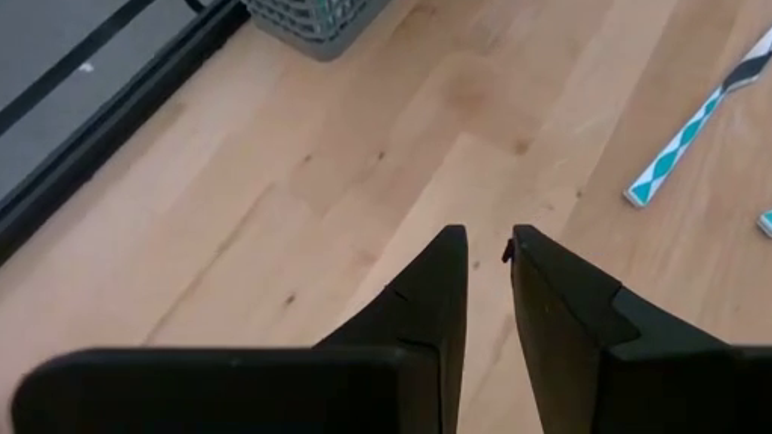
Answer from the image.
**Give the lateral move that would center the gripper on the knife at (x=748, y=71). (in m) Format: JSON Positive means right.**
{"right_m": 0.218}

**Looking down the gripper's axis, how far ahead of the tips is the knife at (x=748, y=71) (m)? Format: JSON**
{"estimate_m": 0.277}

